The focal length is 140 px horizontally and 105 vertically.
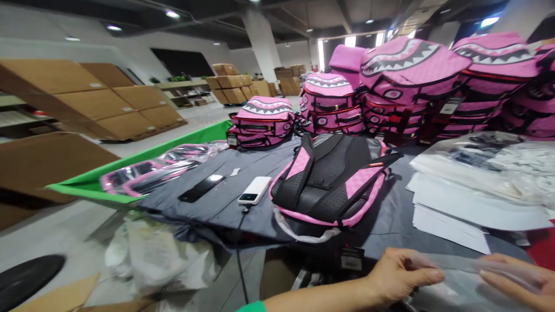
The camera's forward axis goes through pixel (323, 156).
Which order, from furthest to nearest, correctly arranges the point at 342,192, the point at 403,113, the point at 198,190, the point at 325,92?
the point at 325,92 > the point at 403,113 > the point at 198,190 > the point at 342,192

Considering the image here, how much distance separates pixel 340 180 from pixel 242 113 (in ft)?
2.761

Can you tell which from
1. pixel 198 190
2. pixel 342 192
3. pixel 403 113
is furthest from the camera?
pixel 403 113

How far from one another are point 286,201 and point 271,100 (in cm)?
92.9

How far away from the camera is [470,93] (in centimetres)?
59.2

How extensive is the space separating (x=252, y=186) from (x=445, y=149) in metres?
0.965

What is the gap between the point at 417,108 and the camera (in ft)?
2.181

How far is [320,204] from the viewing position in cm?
31.0

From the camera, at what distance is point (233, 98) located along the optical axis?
5.159m

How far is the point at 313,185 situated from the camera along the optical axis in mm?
389

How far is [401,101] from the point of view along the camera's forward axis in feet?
2.099

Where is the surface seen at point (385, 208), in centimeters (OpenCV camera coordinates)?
(19.7, 21.7, 43.2)

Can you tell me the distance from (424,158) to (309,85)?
2.692 ft

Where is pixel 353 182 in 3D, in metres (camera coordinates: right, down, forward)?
(0.079, 0.089, 0.359)

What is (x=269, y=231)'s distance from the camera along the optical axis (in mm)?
401

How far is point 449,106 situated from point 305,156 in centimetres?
75.0

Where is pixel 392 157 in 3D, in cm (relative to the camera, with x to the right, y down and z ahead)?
(24.5, 0.2, 48.0)

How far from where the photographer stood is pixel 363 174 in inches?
15.24

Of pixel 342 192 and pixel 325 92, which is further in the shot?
pixel 325 92

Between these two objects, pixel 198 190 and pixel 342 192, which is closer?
pixel 342 192

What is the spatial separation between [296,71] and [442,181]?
7.455m

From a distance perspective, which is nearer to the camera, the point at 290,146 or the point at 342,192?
the point at 342,192

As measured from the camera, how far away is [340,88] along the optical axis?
2.662ft
